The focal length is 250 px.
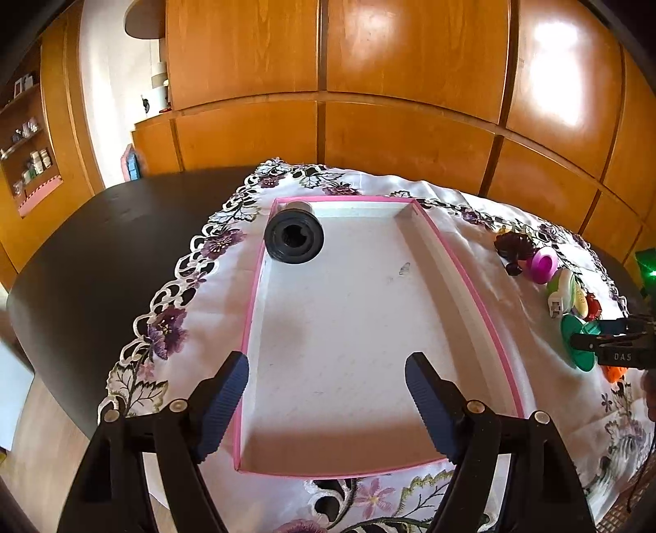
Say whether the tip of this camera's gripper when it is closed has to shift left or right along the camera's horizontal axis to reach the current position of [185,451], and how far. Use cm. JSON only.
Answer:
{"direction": "left", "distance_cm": 3.8}

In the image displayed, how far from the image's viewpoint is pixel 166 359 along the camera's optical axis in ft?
0.598

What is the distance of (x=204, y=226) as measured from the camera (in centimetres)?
32.6

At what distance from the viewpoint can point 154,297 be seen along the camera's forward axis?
0.768ft

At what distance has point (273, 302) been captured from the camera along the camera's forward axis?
226 mm

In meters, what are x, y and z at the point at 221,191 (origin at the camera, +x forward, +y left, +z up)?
(0.411, 0.191, 0.174)

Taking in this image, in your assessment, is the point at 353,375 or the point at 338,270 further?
the point at 338,270

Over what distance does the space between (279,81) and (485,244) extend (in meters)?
0.494

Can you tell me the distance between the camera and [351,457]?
0.136m

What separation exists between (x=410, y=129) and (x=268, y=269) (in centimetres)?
41.9

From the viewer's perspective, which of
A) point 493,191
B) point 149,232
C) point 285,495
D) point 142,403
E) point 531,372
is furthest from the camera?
point 493,191

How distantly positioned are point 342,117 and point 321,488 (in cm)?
57.1

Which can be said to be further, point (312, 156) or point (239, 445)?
point (312, 156)

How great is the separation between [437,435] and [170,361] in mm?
206

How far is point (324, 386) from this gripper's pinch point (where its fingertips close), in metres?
0.057

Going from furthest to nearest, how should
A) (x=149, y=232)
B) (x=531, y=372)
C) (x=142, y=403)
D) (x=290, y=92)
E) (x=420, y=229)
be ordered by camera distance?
(x=290, y=92)
(x=149, y=232)
(x=420, y=229)
(x=531, y=372)
(x=142, y=403)

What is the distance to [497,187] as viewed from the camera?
1.513 ft

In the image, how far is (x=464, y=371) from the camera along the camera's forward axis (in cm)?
17.8

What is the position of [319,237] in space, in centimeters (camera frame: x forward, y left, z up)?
(24.6, 0.7, 4.9)

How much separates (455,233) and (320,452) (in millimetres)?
325

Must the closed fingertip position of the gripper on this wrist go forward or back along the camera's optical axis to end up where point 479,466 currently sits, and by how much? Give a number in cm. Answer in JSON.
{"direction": "back", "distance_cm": 8.7}

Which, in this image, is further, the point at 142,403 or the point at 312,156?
the point at 312,156

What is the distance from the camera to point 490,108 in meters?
0.336

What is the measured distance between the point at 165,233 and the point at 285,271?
228 mm

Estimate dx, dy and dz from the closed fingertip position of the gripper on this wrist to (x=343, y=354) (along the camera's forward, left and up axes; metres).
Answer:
(0.061, -0.014, -0.018)

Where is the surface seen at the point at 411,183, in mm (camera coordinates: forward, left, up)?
(437, -163, 198)

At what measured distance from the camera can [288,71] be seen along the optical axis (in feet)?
1.211
